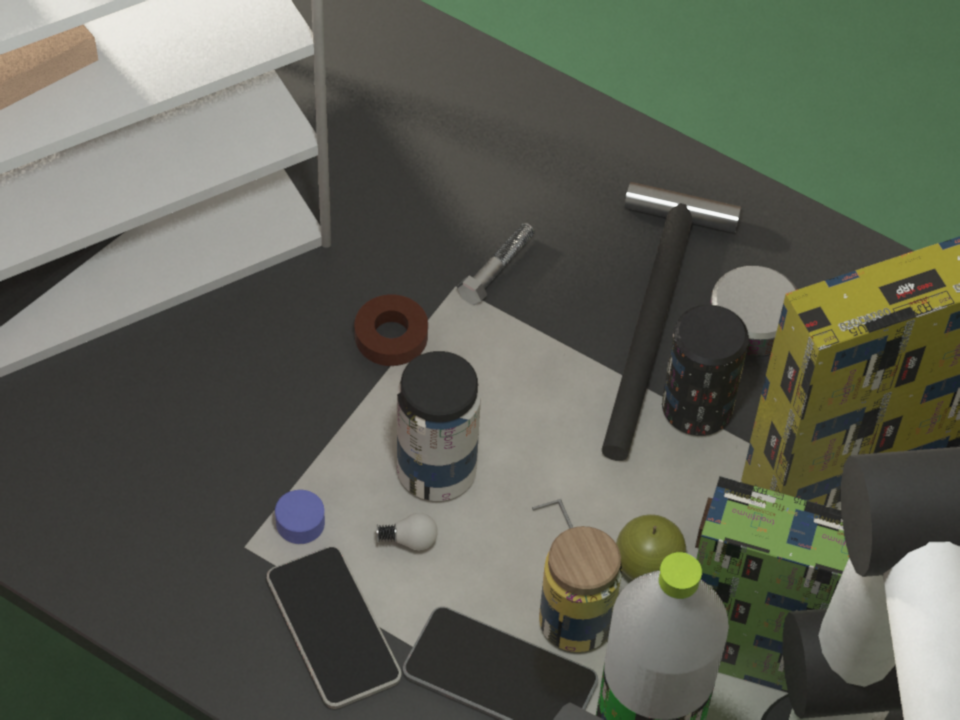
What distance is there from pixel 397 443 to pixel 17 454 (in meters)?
0.35

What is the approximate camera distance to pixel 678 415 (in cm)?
210.5

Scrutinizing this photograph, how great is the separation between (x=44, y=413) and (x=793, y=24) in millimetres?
1731

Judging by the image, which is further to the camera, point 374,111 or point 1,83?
point 374,111

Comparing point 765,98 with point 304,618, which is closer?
point 304,618

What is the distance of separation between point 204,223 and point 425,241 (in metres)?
0.21

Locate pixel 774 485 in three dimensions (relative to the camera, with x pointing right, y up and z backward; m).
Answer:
(0.257, -0.109, -2.021)

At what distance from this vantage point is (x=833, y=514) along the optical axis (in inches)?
72.19

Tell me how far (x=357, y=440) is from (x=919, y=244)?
4.579ft

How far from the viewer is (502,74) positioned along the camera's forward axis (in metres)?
2.37

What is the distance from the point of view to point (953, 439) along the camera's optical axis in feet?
6.78

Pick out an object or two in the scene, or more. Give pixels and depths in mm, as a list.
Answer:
- bottle [663, 646]: 1717 mm
- phone [495, 669]: 1974 mm

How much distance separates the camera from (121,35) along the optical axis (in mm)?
1997

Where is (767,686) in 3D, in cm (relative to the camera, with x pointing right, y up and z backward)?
(24.5, -27.9, -198.1)

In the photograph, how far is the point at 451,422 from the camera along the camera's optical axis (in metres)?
1.97

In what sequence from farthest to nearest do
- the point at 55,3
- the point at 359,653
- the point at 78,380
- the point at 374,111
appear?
1. the point at 374,111
2. the point at 78,380
3. the point at 359,653
4. the point at 55,3

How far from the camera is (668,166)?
230.5 cm

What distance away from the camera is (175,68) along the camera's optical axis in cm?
197.7
